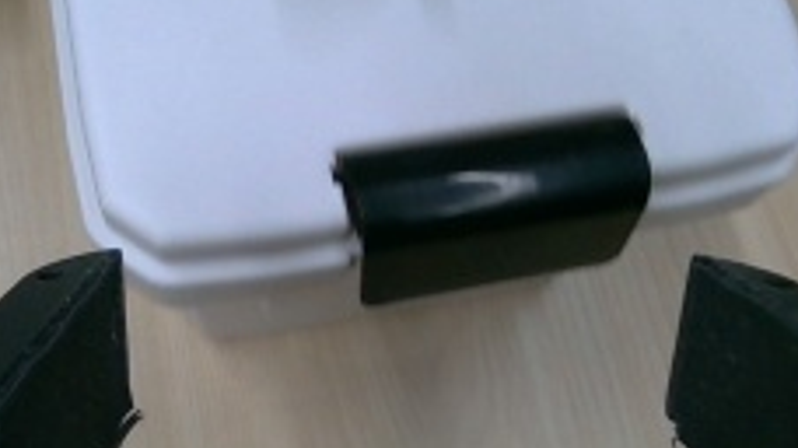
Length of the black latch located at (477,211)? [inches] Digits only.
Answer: 2.7
